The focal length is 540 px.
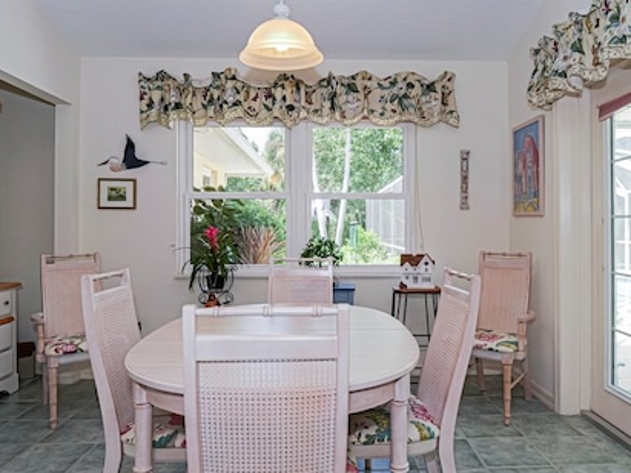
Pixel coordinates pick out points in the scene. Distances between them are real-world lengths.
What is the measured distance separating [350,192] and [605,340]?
2159mm

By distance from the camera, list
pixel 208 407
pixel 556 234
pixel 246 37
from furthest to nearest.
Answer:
pixel 246 37 > pixel 556 234 > pixel 208 407

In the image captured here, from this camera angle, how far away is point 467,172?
14.1ft

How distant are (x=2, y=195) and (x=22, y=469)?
2694 mm

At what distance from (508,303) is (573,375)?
2.01 ft

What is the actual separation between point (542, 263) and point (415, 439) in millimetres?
2120

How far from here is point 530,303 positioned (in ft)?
12.5

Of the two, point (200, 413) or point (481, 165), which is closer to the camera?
point (200, 413)

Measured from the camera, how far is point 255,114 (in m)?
4.22

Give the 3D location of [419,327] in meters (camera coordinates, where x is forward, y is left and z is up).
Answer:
(4.32, -0.84, -0.73)

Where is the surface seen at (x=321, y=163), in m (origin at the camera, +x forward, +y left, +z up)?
(4.45, -0.06, 0.60)

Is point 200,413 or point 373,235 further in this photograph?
point 373,235

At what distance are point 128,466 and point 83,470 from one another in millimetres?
200

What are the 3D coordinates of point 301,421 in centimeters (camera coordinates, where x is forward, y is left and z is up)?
(138, 3, -46)

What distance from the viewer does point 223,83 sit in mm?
4236

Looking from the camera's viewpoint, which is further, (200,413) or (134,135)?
(134,135)

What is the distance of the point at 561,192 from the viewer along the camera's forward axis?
3333 mm

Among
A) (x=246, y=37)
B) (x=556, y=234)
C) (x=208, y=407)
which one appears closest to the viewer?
(x=208, y=407)

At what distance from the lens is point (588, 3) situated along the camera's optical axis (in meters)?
2.95

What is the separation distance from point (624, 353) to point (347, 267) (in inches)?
82.0

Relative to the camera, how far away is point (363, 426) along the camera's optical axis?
1990 mm

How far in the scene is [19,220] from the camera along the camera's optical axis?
4691 millimetres

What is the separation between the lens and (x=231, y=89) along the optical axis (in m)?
4.23
